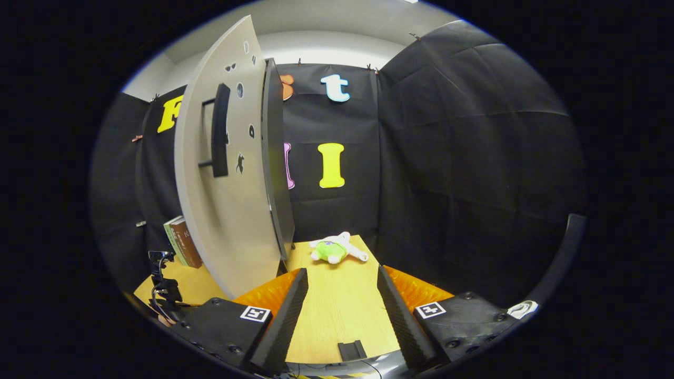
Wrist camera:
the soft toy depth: 657 millimeters
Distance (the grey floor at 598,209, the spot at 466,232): not in this picture
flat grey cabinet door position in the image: 231,210
